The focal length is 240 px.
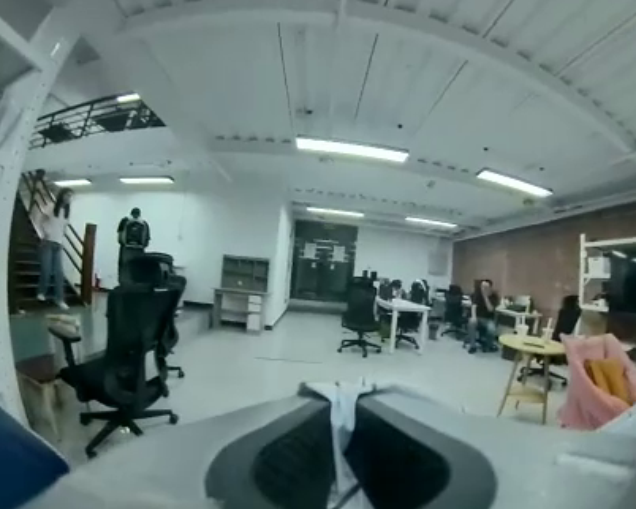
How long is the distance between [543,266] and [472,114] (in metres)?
3.244

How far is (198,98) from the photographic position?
2.258 metres

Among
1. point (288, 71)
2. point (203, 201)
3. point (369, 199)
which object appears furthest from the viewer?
point (369, 199)

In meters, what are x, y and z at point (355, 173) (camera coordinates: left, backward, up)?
(-0.601, -3.815, 1.353)

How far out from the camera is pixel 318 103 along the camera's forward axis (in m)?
2.257

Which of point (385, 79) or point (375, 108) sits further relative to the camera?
point (375, 108)

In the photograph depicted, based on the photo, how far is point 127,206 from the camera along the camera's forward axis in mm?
4135

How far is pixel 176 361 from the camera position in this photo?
234.4 centimetres

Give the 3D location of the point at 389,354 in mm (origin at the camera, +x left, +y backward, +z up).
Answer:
(-1064, -3273, -1502)

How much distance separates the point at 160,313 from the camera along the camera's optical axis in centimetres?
117.1

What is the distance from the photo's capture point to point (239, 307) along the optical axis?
4.157 meters

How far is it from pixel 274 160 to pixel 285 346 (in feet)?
9.394

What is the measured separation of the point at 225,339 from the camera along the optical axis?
337.1cm

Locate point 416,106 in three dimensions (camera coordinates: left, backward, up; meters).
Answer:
(-0.945, -2.044, 1.479)

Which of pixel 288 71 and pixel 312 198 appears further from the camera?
pixel 312 198

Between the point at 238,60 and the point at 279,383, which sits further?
the point at 279,383

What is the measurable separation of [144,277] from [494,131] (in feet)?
10.719

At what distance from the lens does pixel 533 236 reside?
137.85 inches

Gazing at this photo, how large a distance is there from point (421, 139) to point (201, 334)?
413.5cm

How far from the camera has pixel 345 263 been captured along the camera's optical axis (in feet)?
17.303

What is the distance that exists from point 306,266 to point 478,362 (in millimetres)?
3801

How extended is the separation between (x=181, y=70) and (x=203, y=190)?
2660 millimetres

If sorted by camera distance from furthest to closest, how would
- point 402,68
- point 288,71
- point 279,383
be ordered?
point 279,383 → point 288,71 → point 402,68
